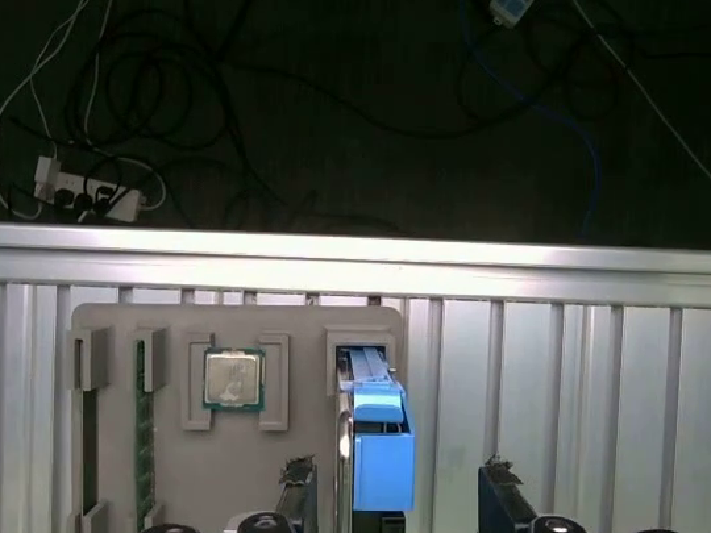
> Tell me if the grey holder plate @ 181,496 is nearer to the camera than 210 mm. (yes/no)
no
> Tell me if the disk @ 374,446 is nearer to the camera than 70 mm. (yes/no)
no
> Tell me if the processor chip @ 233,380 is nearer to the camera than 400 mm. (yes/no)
yes
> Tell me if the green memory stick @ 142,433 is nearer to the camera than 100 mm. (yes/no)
no
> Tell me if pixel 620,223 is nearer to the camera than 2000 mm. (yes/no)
yes
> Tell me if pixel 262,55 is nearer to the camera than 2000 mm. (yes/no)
yes
